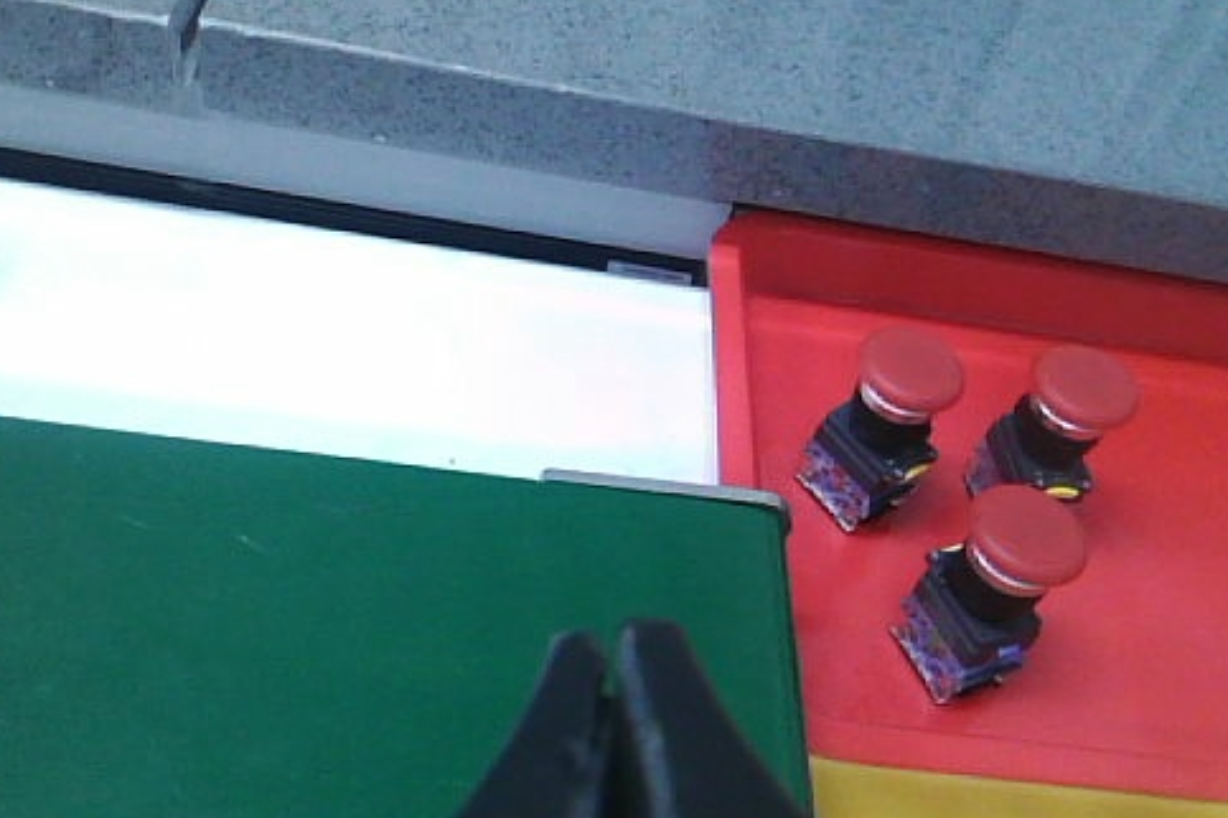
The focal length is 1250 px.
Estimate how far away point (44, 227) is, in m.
0.51
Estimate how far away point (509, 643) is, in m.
0.34
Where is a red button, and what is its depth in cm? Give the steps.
Position in the image: (1025, 547)
Edges: (967, 541), (1084, 541)
Size in pixels = 1084 - 967 = 117 px
Physical size ≈ 3.6 cm
Depth = focal length × physical size / size in pixels = 1250 × 3.6 / 117 = 38.5 cm
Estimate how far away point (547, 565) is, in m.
0.36
